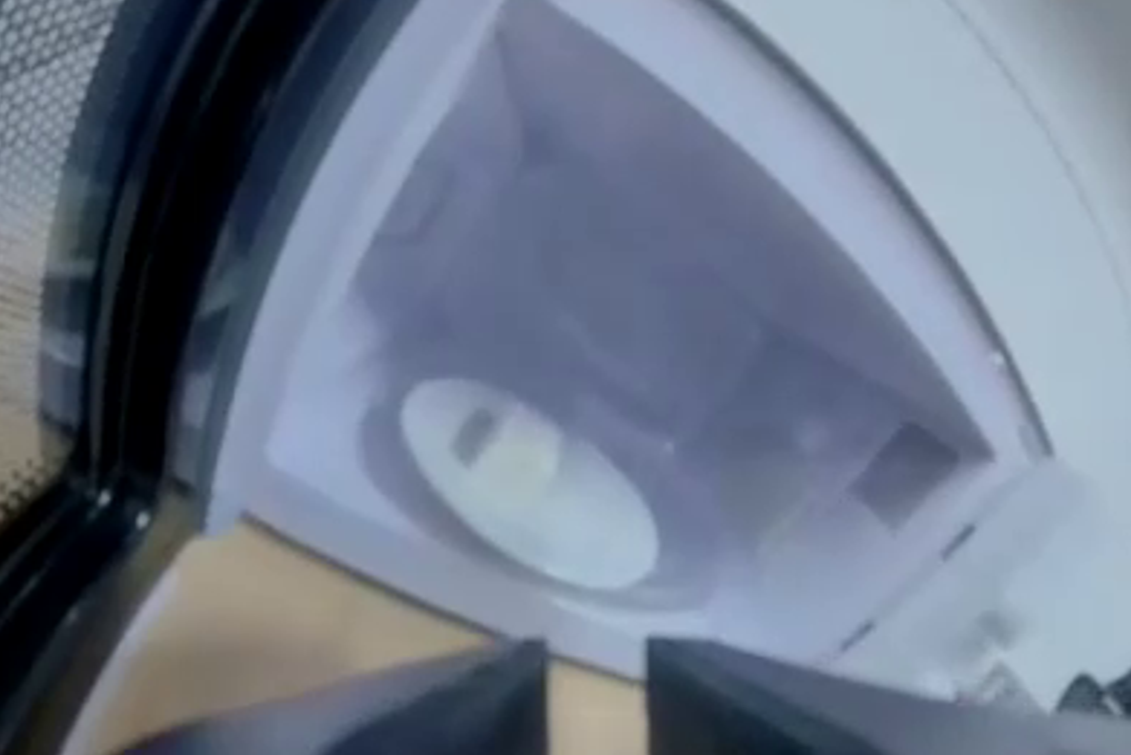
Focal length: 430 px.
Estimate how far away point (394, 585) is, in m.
0.171
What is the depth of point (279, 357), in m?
0.122
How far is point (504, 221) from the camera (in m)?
0.346
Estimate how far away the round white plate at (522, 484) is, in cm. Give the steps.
True span ≈ 14.4 cm
Edge pixels: (401, 409), (654, 566)
Span in pixels = √((654 − 401)² + (566 − 409)²) = 298 px
Distance from the camera = focal length × true span / span in pixels = 430 × 14.4 / 298 = 20.8 cm
